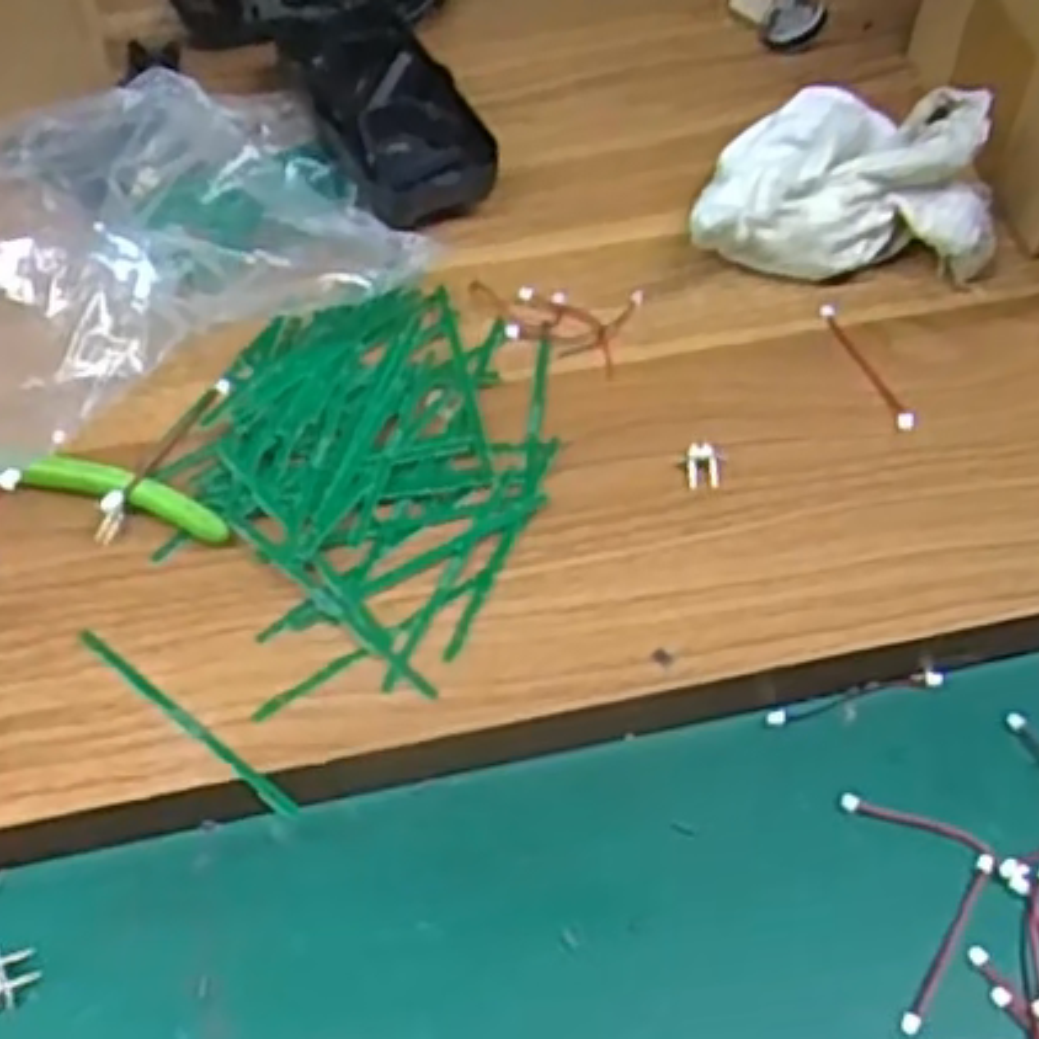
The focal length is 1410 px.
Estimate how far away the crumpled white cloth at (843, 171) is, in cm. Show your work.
Edge pixels: (688, 217), (995, 221)
Physical size ≈ 10.9 cm
Apparent size = √((995 − 688)² + (221 − 217)²) = 307 px
Depth = focal length × physical size ÷ apparent size = 1410 × 10.9 ÷ 307 = 50.1 cm
